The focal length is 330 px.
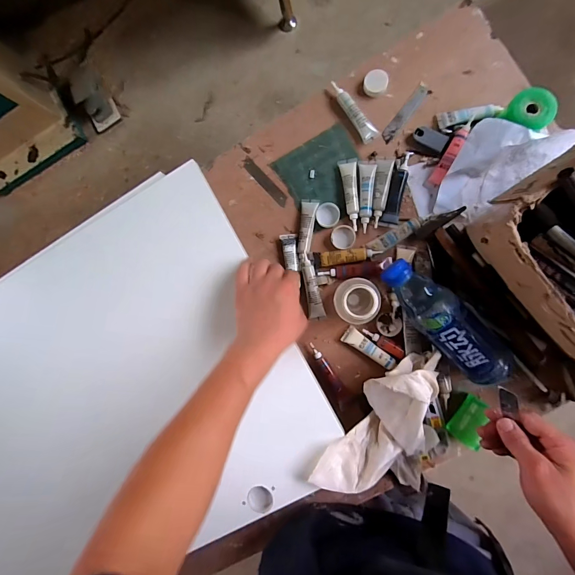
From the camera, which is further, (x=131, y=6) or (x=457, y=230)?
(x=131, y=6)

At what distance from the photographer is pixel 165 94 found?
1297 mm

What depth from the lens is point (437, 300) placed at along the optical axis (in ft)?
1.42

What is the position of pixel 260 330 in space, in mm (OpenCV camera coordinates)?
(-29, 47, 365)

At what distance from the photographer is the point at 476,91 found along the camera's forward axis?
48.4 centimetres

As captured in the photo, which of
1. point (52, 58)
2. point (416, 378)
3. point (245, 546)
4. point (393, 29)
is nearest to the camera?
point (416, 378)

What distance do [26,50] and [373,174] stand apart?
147.2cm

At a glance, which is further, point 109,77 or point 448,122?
point 109,77

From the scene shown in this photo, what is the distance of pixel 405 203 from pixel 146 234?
453 mm

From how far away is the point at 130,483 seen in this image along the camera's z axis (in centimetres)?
28.6

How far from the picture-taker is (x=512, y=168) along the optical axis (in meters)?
0.47

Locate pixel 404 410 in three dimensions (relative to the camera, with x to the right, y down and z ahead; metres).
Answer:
(0.148, 0.156, 0.424)

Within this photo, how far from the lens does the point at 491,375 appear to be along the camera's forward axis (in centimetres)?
42.9

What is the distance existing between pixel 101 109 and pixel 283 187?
1.14 m

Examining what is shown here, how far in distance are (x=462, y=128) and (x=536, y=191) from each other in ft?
0.62

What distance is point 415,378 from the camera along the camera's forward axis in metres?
0.41

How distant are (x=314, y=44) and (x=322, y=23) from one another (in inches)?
2.97

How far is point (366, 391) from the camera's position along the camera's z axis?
0.46 metres

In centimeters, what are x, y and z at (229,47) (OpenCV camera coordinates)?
(-22.2, -92.1, 128.4)

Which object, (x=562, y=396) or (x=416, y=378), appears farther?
(x=562, y=396)

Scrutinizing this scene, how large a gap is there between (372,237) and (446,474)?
1178 millimetres

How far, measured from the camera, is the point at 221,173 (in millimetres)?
535

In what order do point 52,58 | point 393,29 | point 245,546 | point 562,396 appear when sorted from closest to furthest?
point 562,396 → point 245,546 → point 393,29 → point 52,58
